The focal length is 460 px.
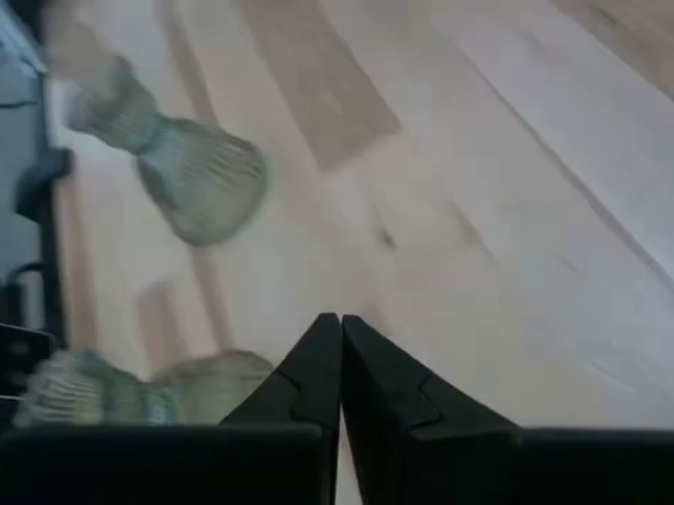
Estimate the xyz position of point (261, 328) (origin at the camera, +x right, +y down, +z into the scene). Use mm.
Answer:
(-36, 36, 216)

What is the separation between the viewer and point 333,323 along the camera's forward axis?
9.8cm

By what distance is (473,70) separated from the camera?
22.6 cm

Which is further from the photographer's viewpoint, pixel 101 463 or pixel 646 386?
pixel 646 386

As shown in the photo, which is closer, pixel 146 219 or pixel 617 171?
pixel 617 171

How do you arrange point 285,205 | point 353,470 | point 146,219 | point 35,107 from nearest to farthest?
point 353,470 < point 285,205 < point 146,219 < point 35,107

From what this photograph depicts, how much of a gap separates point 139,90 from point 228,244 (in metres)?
0.088

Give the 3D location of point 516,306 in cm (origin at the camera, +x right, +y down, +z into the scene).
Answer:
(6.7, 2.1, 17.9)

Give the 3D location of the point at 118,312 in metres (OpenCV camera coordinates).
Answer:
(-0.127, 0.035, 0.254)

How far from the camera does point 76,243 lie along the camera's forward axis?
0.292 meters

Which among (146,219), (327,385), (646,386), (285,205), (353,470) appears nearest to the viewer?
(327,385)

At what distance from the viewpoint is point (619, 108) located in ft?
0.633

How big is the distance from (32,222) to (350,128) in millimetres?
250

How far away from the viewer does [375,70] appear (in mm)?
249

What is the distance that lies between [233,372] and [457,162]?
0.456 feet

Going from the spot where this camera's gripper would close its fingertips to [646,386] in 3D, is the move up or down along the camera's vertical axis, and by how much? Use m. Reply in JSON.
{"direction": "down", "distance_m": 0.024}

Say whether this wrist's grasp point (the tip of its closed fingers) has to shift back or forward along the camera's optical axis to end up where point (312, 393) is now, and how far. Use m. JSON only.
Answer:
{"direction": "back", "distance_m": 0.043}

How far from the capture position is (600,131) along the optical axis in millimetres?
192

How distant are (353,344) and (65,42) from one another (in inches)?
18.24

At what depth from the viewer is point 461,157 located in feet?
0.691

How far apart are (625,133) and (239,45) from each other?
0.231m

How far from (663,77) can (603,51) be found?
2.7 centimetres

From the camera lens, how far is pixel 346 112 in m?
0.246

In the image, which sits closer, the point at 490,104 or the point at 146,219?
the point at 490,104

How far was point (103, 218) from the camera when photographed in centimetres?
29.1

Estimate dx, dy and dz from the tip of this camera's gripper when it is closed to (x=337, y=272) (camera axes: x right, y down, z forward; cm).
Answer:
(-0.1, -1.0, 10.3)

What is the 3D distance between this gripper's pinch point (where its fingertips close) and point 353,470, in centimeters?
9.4
